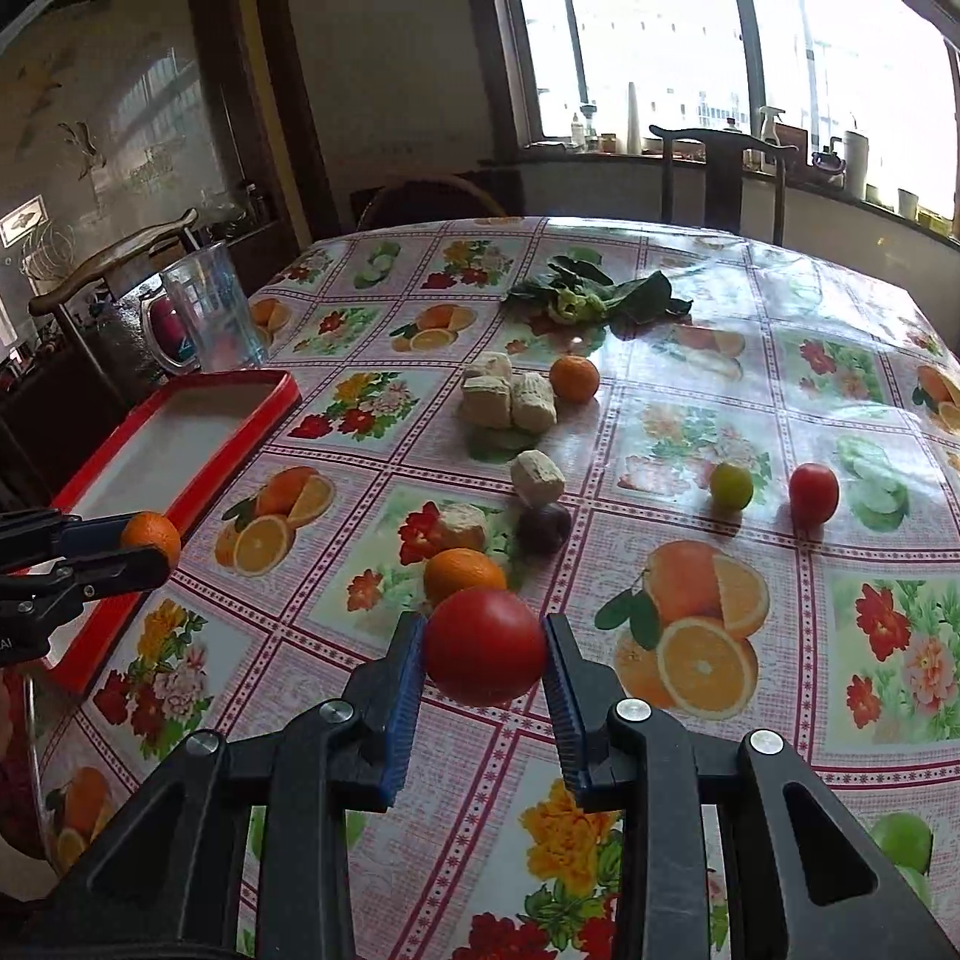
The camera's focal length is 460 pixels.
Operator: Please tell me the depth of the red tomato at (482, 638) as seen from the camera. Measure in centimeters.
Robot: Somewhere near 10.1 centimeters.
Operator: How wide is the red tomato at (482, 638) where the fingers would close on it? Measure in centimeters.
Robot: About 2.9 centimeters.
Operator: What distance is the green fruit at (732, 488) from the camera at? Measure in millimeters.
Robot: Looks like 213 millimeters.
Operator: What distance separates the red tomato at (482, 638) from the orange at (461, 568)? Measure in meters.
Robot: My estimate is 0.089 meters.
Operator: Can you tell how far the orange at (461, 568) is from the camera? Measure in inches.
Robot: It's about 7.5 inches away.
